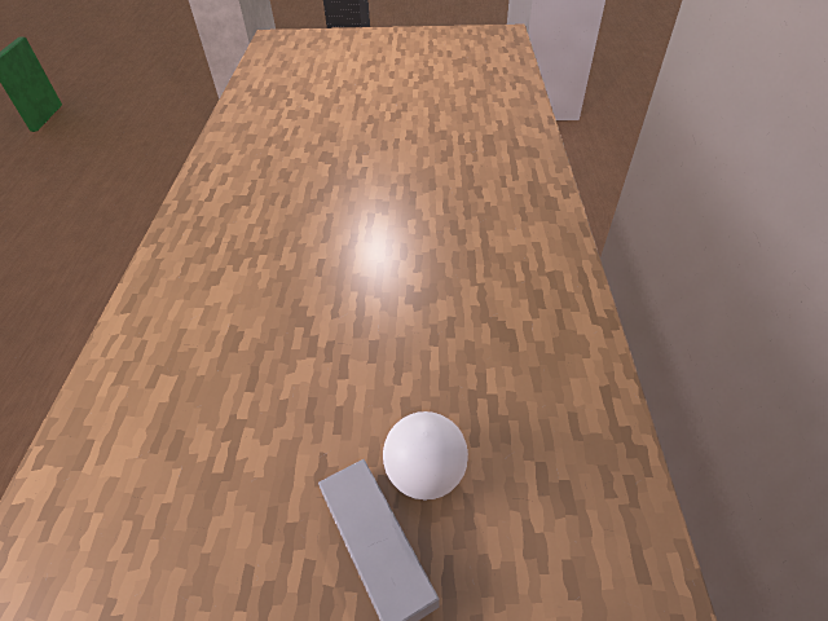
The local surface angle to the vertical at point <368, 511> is 90°.
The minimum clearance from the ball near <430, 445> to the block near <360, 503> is 1 centimeter.
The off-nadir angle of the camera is 42°.
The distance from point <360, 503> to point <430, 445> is 7 centimeters.
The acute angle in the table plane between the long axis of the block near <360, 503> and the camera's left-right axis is 61°.
